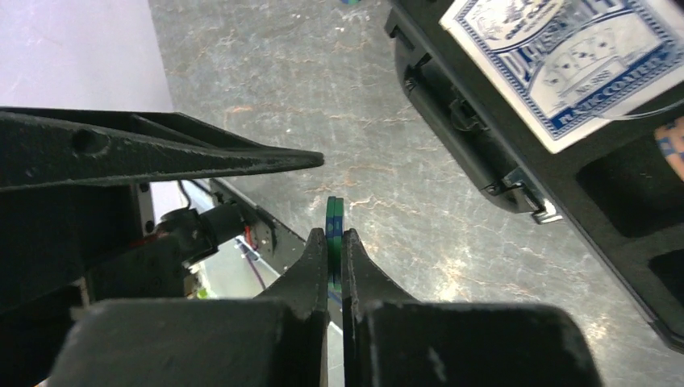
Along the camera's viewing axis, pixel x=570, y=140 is 163 mm out.
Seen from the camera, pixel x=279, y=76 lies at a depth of 402 mm.
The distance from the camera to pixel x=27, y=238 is 112 mm.
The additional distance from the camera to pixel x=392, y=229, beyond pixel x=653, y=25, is 236 mm.
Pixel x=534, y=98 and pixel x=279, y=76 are 301 mm apart.
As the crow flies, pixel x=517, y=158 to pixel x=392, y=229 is 188 mm.
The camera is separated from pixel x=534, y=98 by 166 mm.
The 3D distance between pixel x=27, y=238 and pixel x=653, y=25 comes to 229 mm.
